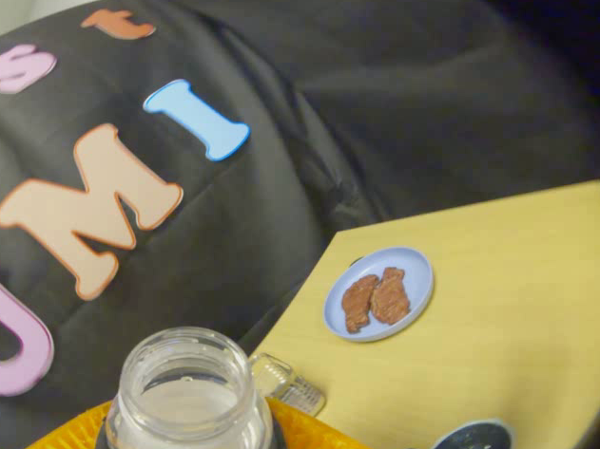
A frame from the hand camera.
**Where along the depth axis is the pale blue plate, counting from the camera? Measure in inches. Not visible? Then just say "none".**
From the lens, the pale blue plate is about 16.7in away.

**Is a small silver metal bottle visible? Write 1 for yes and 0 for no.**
0

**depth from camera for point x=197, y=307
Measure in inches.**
The depth of point x=197, y=307 is 25.2in.

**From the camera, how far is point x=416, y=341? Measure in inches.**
In camera coordinates, point x=416, y=341 has a depth of 15.7in.

